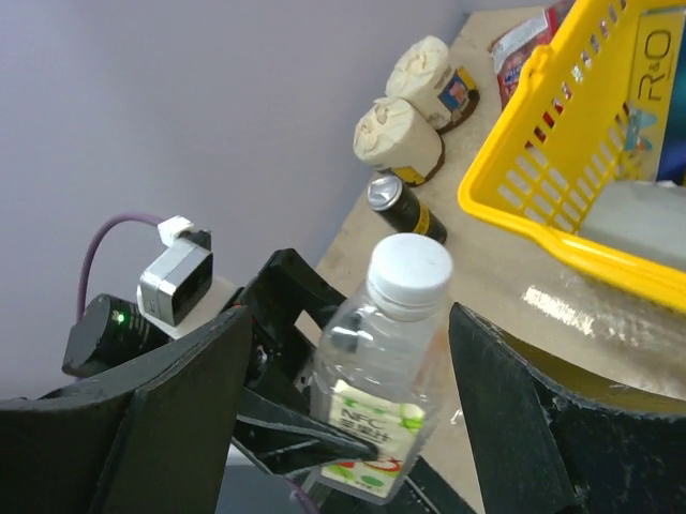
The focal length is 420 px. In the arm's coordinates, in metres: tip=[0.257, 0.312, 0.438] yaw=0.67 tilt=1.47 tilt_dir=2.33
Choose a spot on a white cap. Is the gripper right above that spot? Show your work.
White cap: pixel (411, 267)
Where the gripper would land: (621, 449)
Offset right in the image ≈ -0.003 m
Offset up in the image ≈ 0.043 m
Image right, in the arm's axes = (cos(yaw), sin(yaw)) = (cos(0.67), sin(0.67)) = (0.784, 0.621)
Image up, in the arm's axes = (-sin(yaw), cos(yaw)) = (-0.621, 0.784)
Move = offset right × image right + offset up × image up = -0.003 × (0.784, 0.621) + 0.043 × (-0.621, 0.784) = (-0.029, 0.032) m
New position = tip + move = (0.257, 0.312) + (-0.029, 0.032) = (0.228, 0.344) m
Length of the move = √((-0.029)² + 0.032²) = 0.043 m
Lined up (within 0.02 m)? 0.043 ≥ 0.02, so no
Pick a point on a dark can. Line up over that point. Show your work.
Dark can: pixel (391, 198)
Where the gripper would land: (621, 449)
Offset right in the image ≈ -0.149 m
Offset up in the image ≈ 0.304 m
Image right, in the arm's axes = (cos(yaw), sin(yaw)) = (cos(0.67), sin(0.67)) = (0.784, 0.621)
Image up, in the arm's axes = (-sin(yaw), cos(yaw)) = (-0.621, 0.784)
Move = offset right × image right + offset up × image up = -0.149 × (0.784, 0.621) + 0.304 × (-0.621, 0.784) = (-0.306, 0.146) m
New position = tip + move = (0.257, 0.312) + (-0.306, 0.146) = (-0.049, 0.458) m
Length of the move = √((-0.306)² + 0.146²) = 0.339 m
Lined up already (within 0.02 m)? 0.339 ≥ 0.02, so no
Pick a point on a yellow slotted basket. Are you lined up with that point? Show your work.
Yellow slotted basket: pixel (547, 160)
Where the gripper would land: (621, 449)
Offset right in the image ≈ 0.045 m (measured parallel to the ground, though from here the point appears left of the landing spot)
Offset up in the image ≈ 0.230 m
Image right, in the arm's axes = (cos(yaw), sin(yaw)) = (cos(0.67), sin(0.67)) = (0.784, 0.621)
Image up, in the arm's axes = (-sin(yaw), cos(yaw)) = (-0.621, 0.784)
Move = offset right × image right + offset up × image up = 0.045 × (0.784, 0.621) + 0.230 × (-0.621, 0.784) = (-0.108, 0.208) m
New position = tip + move = (0.257, 0.312) + (-0.108, 0.208) = (0.149, 0.520) m
Length of the move = √((-0.108)² + 0.208²) = 0.234 m
Lined up (within 0.02 m)? 0.234 ≥ 0.02, so no
